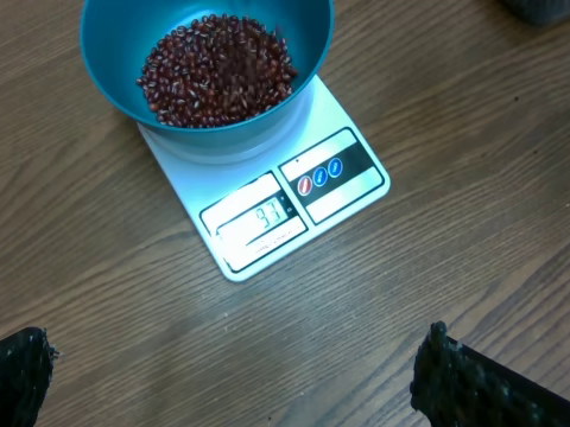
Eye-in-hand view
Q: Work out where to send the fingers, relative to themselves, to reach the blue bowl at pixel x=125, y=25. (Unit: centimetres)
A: Left: 8.6 centimeters, up: 7.3 centimeters, forward: 25.3 centimeters.
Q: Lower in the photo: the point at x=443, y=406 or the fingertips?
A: The point at x=443, y=406.
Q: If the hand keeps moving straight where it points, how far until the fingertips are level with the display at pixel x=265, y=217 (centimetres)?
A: 20.0 centimeters.
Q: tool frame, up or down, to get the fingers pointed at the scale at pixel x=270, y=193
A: Down.
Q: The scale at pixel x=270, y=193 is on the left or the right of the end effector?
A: Right.
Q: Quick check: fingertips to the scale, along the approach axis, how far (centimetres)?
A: 21.1 centimeters.
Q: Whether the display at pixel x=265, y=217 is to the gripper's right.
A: Yep.
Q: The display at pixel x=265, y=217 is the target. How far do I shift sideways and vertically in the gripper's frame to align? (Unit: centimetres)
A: Right: 2.1 centimeters, down: 6.3 centimeters.
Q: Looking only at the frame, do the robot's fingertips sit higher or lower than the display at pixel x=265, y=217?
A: Lower.
